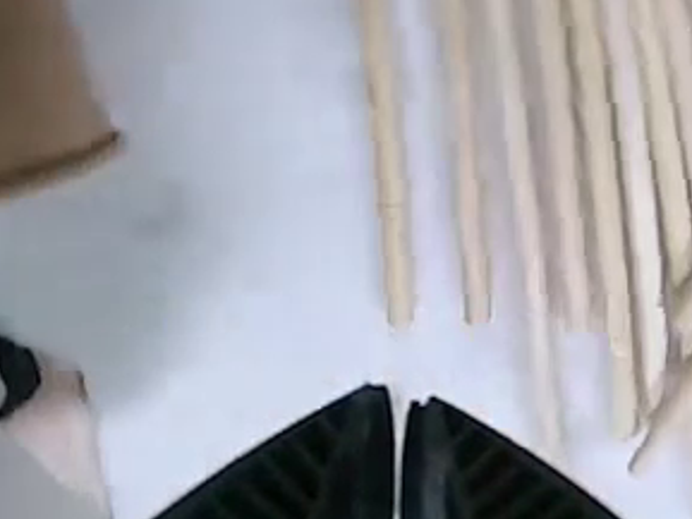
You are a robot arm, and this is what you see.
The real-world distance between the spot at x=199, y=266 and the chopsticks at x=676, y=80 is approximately 10.0 centimetres.
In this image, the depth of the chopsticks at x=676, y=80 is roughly 20.4 centimetres.
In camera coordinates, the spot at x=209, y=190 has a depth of 21.3 centimetres.
